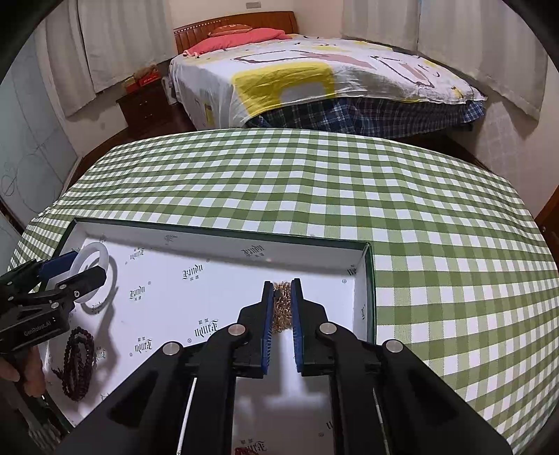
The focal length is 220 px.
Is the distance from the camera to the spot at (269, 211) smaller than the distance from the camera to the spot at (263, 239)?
no

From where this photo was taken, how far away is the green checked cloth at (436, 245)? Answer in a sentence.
In camera coordinates, the green checked cloth at (436, 245) has a depth of 0.161 meters.

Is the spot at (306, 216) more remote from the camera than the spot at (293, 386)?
yes

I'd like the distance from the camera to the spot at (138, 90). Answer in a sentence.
The picture puts the spot at (138, 90) at a depth of 1.255 meters.

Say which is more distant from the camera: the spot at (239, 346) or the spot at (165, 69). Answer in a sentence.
From the camera's viewpoint, the farther of the spot at (239, 346) and the spot at (165, 69) is the spot at (165, 69).

